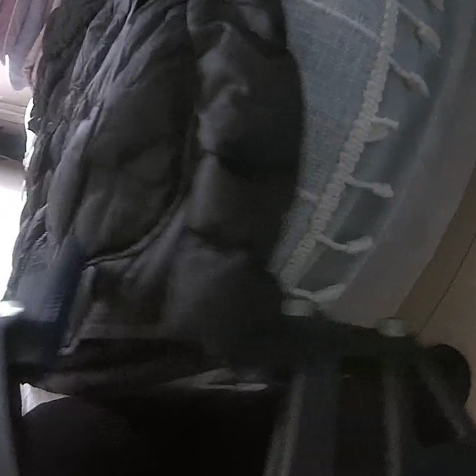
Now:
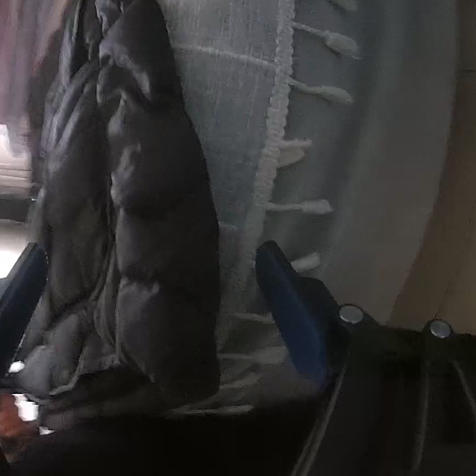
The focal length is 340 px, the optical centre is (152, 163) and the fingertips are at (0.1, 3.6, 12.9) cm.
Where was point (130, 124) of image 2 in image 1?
[238, 60]
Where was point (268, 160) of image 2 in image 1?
[359, 132]
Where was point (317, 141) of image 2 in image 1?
[398, 126]
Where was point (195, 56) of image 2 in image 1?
[304, 8]
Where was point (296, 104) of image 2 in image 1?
[389, 84]
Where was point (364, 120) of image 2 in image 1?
[428, 117]
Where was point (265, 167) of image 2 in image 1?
[355, 139]
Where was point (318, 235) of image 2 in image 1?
[373, 219]
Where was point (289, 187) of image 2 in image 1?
[363, 166]
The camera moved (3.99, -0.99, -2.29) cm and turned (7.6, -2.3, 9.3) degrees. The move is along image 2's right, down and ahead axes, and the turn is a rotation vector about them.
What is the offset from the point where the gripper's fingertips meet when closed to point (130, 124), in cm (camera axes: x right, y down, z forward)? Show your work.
Match in image 1: (238, 60)
Lens distortion: small
With the camera's turn undone = (238, 60) rotated by (-7.6, 2.3, -9.3) degrees = (236, 93)
Parallax in x = 236 - 130 = 106 px
Pixels from centre = 236 - 152 = 84 px
Depth = (focal length · move right - pixels from centre · move ahead) / parallax = (340 · 3.99 - 84 · (-2.29)) / 106 = (1356.6 - (-192.36)) / 106 = 1548.96 / 106 = 14.6 cm
Right of the camera = (x - centre x) · depth / focal length = (130 - 152) · 14.6 / 340 = -0.9 cm
Down from the camera = (y - centre y) · depth / focal length = (124 - 163) · 14.6 / 340 = -1.7 cm
From the fingertips = (right, down, depth) - fingertips = (-0.9, -1.7, 14.6) - (0.1, 3.6, 12.9) = (-1.0, -5.3, 1.7) cm
Between the fingers? no
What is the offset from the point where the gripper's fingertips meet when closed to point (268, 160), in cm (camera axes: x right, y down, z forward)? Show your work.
Match in image 1: (359, 132)
Lens distortion: too large to triangulate
Estimated depth ≈ 14.9 cm
Right of the camera ≈ 5.3 cm
Down from the camera ≈ -0.1 cm
From the fingertips = (right, down, depth) - fingertips = (5.3, -0.1, 14.9) - (0.1, 3.6, 12.9) = (5.2, -3.7, 2.0) cm
Between the fingers? no
